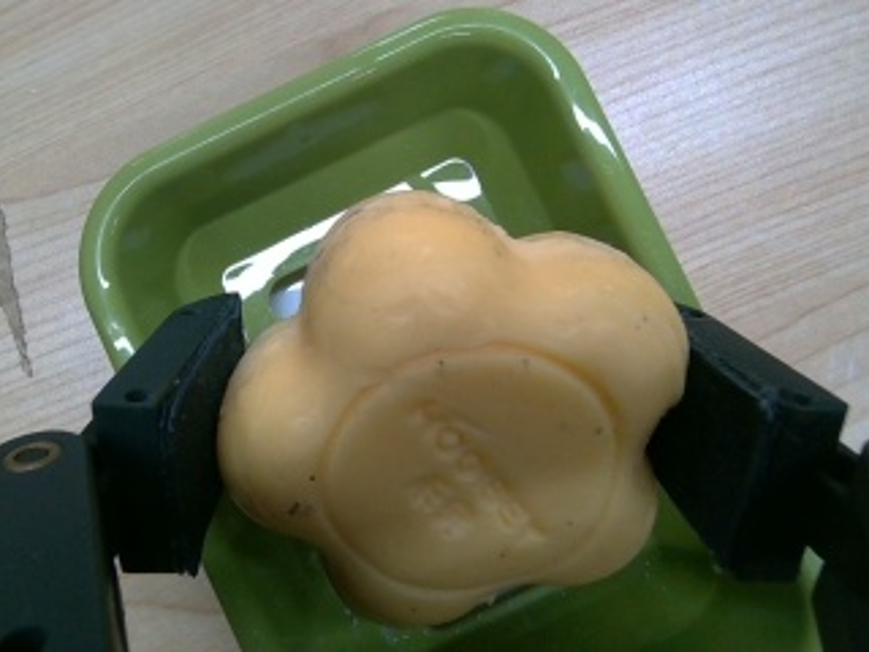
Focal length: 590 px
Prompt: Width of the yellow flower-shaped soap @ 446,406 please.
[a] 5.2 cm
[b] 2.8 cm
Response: a

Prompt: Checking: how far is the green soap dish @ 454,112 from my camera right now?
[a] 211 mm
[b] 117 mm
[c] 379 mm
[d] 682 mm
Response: b

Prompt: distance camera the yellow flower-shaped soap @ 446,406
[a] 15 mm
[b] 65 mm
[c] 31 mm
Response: b

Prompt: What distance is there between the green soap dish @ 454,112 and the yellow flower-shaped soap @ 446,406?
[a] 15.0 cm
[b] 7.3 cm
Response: b

